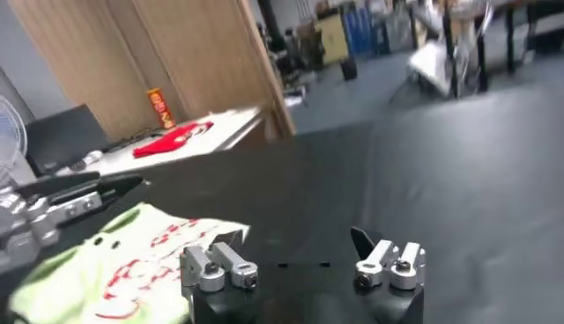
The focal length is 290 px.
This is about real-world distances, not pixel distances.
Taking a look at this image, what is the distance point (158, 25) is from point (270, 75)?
0.781 meters

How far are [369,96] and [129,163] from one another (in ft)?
10.679

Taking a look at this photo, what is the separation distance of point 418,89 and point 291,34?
4.121m

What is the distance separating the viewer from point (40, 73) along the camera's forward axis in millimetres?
3102

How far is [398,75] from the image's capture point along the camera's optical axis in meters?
4.120

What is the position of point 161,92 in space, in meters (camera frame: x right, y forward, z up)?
(-0.687, 1.628, 0.417)

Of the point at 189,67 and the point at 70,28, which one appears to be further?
the point at 70,28

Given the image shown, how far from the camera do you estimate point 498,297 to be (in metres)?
0.199

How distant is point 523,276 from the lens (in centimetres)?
20.6

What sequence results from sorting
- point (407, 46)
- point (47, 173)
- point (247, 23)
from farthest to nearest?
point (407, 46), point (47, 173), point (247, 23)

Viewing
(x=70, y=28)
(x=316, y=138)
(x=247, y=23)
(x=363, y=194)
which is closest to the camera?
(x=363, y=194)

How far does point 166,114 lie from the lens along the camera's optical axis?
4.882ft

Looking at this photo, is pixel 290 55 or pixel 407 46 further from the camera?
pixel 290 55

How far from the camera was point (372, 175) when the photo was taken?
0.405 meters

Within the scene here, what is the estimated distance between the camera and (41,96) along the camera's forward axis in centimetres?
306.4

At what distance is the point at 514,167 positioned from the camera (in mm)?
316

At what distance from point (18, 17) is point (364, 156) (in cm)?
221.7

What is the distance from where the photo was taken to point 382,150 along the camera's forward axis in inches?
17.98

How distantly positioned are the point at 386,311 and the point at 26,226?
210mm

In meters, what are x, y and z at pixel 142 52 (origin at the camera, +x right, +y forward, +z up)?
(-0.870, 1.773, 0.705)

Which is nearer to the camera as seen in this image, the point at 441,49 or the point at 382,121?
the point at 382,121

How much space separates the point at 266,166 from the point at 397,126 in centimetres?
25.3

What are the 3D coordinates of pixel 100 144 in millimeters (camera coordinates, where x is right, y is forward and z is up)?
(-951, 1491, 114)
